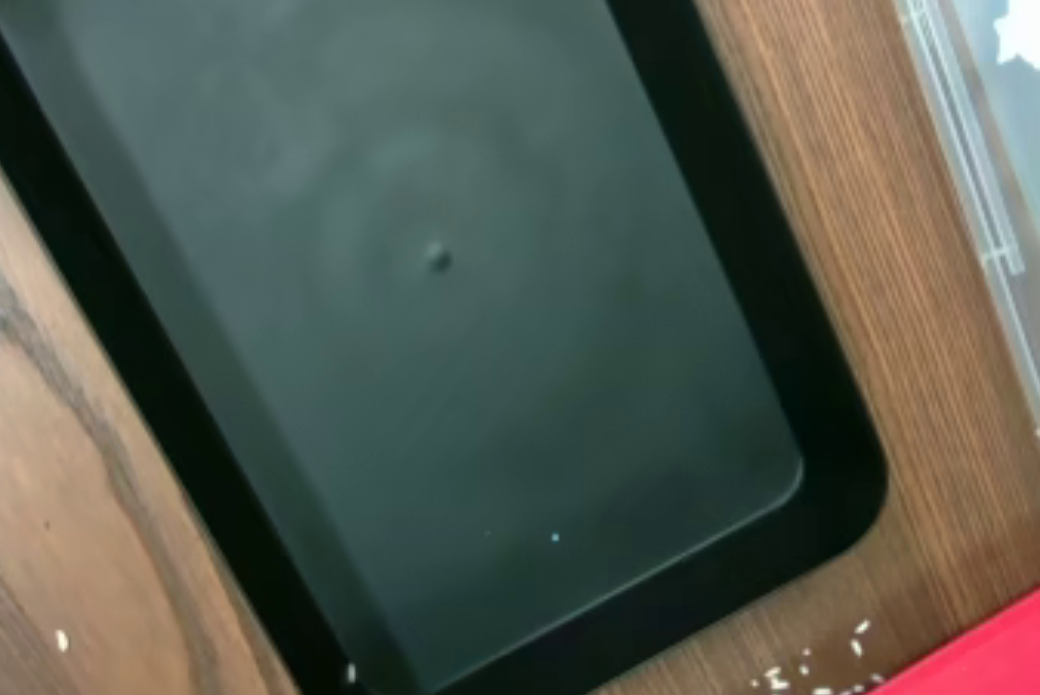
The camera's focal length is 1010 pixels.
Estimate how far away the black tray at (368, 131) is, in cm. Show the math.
Actual size ~ 20.8 cm
Opposite edges: (118, 371), (709, 42)
Apparent size = sqrt((709 - 118)**2 + (371 - 42)**2) = 676 px
Distance from the camera = focal length * actual size / apparent size = 1010 * 20.8 / 676 = 31.1 cm
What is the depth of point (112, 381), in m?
0.30
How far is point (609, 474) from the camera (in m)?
0.33
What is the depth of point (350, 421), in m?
0.31
